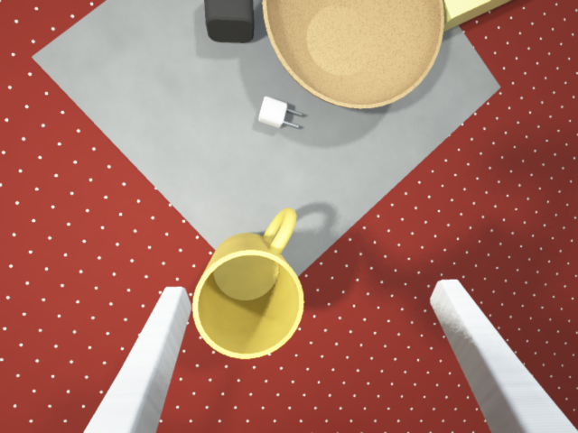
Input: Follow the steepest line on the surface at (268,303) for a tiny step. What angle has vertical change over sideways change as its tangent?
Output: about 90 deg
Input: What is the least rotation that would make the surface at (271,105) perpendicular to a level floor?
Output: about 89 deg
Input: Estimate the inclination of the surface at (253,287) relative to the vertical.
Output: about 90 deg
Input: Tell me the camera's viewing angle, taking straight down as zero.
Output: about 10 deg
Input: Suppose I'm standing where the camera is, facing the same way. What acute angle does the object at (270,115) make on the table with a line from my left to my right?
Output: about 16 deg
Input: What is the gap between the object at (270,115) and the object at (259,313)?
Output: about 8.8cm
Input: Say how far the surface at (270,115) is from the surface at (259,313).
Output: about 18.7cm
